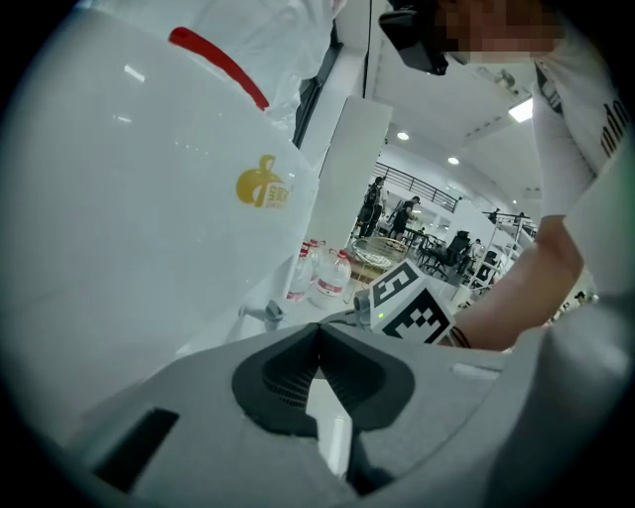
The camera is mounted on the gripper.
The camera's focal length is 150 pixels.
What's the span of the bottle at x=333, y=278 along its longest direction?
It's about 50.4 cm long.
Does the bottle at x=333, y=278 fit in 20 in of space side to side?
yes
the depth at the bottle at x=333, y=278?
About 115.4 cm from the camera.
